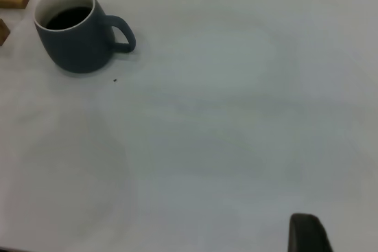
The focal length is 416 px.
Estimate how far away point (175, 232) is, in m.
0.486
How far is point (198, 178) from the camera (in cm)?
51.8
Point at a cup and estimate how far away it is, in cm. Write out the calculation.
Location: (78, 39)
Edge pixels: (44, 47), (105, 14)
Span in pixels = sqrt((105 - 44)^2 + (47 - 14)^2) = 69 px
Physical span: about 9.3 cm
Distance = focal length * physical span / span in pixels = 416 * 9.3 / 69 = 56.1 cm
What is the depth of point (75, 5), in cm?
57.3
